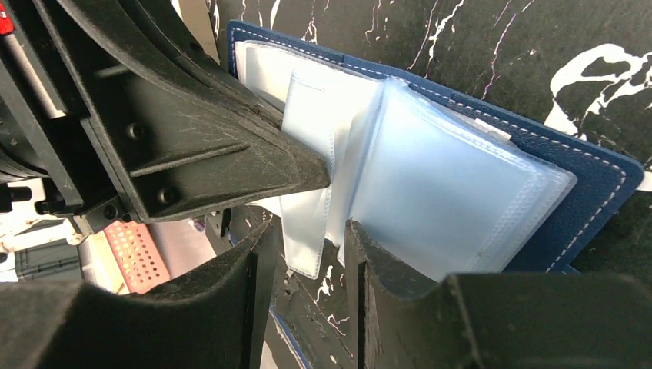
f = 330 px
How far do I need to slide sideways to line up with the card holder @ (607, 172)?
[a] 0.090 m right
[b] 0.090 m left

a

